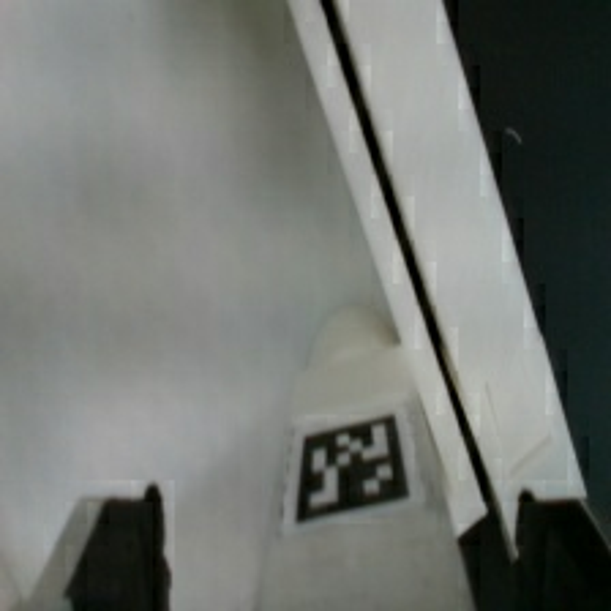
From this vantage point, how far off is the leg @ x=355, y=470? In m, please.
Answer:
0.084 meters
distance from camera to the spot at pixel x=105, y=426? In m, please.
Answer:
0.151 meters
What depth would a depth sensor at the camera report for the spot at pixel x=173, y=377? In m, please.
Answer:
0.146 meters
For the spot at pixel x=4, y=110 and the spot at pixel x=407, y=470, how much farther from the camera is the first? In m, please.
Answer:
0.056 meters
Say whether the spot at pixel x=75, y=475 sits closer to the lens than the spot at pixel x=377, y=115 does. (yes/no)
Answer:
No
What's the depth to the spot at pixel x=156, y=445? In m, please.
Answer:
0.150 meters
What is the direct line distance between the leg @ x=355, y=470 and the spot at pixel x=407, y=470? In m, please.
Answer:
0.010 meters
